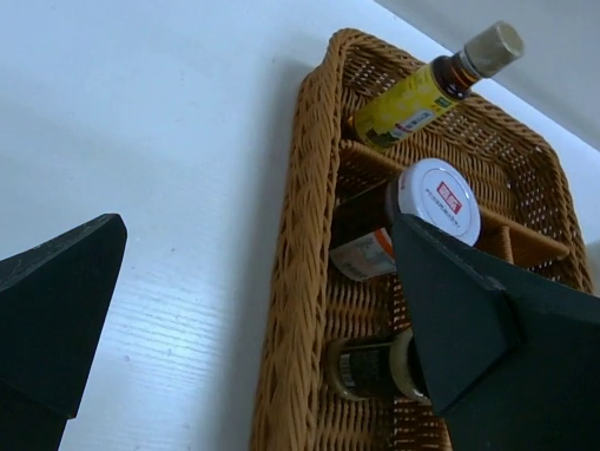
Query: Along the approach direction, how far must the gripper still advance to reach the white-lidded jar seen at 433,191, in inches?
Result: roughly 3 in
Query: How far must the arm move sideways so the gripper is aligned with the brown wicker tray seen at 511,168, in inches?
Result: 10 in right
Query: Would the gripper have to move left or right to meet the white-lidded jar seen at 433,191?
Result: right
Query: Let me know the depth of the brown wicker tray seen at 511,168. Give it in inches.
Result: roughly 19 in
